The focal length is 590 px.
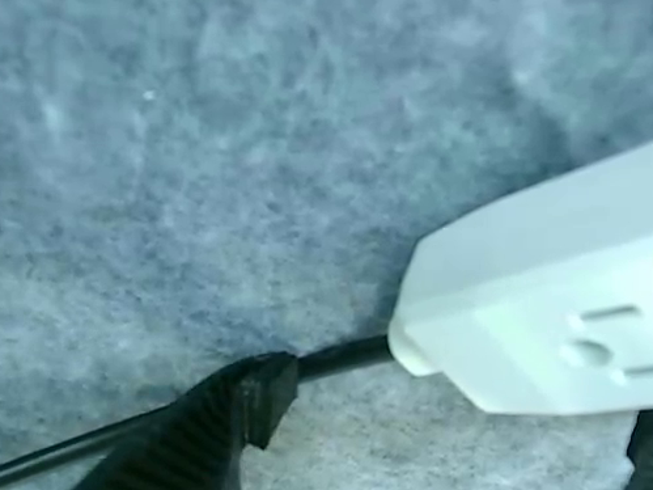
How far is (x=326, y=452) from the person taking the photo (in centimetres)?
12.2

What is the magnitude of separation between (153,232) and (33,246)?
0.021 m

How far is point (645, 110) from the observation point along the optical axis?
0.073m

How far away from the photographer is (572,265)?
0.063 m

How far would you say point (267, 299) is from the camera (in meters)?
0.099

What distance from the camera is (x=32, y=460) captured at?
126 mm

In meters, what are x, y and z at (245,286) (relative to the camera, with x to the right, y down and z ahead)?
(-0.013, 0.007, 0.097)

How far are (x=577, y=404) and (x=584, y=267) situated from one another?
0.025 metres

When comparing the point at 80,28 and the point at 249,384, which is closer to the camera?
the point at 80,28

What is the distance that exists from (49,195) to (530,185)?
0.232 ft

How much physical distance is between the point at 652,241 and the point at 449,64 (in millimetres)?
31

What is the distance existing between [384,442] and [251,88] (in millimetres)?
76

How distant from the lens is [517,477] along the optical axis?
0.398 ft

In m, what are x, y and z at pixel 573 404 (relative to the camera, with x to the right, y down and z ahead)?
(0.033, 0.021, 0.078)

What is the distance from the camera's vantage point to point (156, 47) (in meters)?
0.075

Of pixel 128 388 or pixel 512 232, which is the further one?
pixel 128 388

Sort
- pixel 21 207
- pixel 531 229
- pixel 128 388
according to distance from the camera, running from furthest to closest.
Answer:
pixel 128 388 > pixel 21 207 > pixel 531 229

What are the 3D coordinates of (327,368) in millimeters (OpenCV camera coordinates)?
(0, 22, 106)

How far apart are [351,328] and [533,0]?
0.187 feet

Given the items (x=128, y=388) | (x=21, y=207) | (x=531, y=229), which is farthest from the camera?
(x=128, y=388)

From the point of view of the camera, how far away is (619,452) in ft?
0.375

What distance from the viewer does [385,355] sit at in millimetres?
102

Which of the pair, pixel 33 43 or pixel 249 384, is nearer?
pixel 33 43
